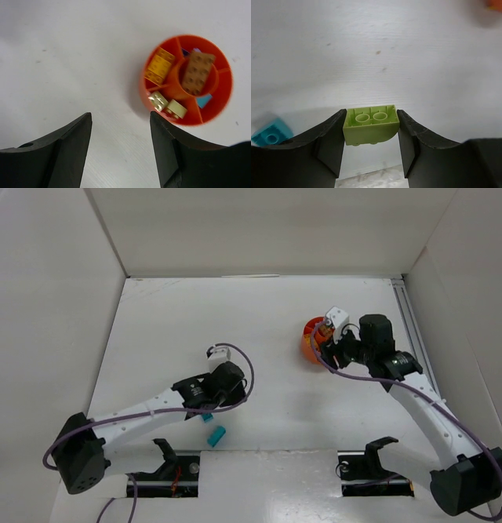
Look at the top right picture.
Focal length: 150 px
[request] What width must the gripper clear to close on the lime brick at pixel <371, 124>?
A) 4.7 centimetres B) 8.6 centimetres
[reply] A) 4.7 centimetres
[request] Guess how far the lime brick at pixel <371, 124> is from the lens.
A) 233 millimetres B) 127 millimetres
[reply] B) 127 millimetres
